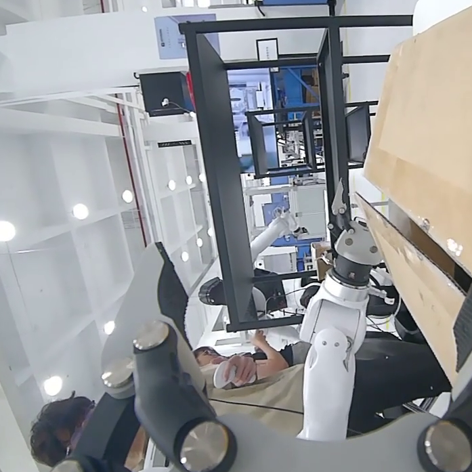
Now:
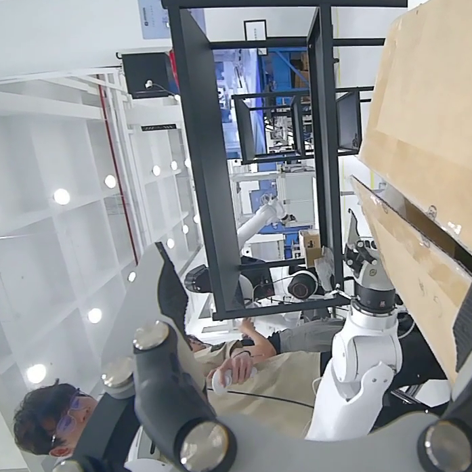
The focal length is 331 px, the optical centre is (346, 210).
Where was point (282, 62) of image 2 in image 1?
[293, 78]
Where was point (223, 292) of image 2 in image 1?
[237, 304]
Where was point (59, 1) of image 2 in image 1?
[80, 23]
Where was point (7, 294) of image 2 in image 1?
[26, 307]
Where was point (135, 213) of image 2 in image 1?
[151, 227]
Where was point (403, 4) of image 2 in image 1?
[408, 23]
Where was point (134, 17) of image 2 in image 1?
[151, 38]
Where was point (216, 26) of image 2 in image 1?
[229, 46]
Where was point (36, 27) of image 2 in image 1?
[58, 49]
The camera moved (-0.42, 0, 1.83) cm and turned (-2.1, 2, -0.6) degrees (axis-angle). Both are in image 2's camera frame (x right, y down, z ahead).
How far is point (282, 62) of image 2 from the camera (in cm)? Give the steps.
Match in image 1: (293, 78)
Lens distortion: small
Without the rotation = (293, 78) rotated by (2.1, -2, 0.6) degrees = (282, 62)
Disparity in x = 282 − 282 = 0 px, too small to triangulate
Estimated depth ≈ 313.2 cm
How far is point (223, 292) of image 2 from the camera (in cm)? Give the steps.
Match in image 1: (237, 304)
Lens distortion: small
Without the rotation = (237, 304) rotated by (2.1, -2, 0.6) degrees = (224, 291)
Disparity in x = 224 − 223 = 1 px, too small to triangulate
Estimated depth ≈ 85.9 cm
